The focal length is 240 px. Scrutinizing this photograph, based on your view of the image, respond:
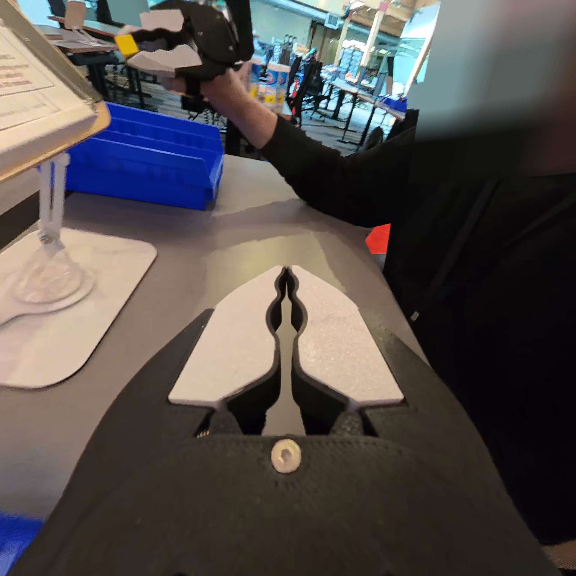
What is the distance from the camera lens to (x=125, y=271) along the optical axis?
1.074ft

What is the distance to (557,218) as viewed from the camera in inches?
9.35

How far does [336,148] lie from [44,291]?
4696 mm

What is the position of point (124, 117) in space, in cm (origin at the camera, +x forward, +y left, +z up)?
(51.6, 34.8, 36.3)

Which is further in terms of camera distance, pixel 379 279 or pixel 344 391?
pixel 379 279

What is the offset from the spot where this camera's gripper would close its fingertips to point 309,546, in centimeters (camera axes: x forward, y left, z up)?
(-10.4, -0.4, -5.2)

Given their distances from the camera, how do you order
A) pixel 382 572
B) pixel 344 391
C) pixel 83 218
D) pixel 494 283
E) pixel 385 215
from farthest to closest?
pixel 385 215 → pixel 83 218 → pixel 494 283 → pixel 344 391 → pixel 382 572

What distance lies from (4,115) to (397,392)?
323 mm

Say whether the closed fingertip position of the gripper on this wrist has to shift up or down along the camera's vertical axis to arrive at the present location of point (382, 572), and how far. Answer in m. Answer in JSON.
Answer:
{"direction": "down", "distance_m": 0.053}

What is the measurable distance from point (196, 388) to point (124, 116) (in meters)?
0.677

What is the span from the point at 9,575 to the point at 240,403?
0.144ft

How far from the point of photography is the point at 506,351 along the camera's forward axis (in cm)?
27.1

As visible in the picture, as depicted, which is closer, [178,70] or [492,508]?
[492,508]

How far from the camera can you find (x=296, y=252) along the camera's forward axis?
1.474 ft

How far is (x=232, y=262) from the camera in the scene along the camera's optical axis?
392 mm

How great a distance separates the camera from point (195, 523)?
0.133 feet

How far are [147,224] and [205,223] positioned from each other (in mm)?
95

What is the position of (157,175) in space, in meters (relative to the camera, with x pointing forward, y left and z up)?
(0.418, 0.226, 0.194)

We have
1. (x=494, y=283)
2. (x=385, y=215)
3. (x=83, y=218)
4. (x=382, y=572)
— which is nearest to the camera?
(x=382, y=572)

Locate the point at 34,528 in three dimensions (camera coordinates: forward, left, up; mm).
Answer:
(125, 131, -124)

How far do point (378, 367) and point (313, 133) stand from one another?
517.4cm

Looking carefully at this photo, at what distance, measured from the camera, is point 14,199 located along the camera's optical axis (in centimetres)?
38.5

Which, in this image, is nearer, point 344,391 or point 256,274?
point 344,391

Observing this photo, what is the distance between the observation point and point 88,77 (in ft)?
10.859

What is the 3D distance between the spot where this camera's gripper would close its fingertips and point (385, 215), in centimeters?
44.8

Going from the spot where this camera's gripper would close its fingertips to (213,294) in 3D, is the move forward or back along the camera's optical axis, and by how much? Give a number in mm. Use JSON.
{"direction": "forward", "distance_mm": 195}

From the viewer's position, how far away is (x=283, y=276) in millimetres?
116
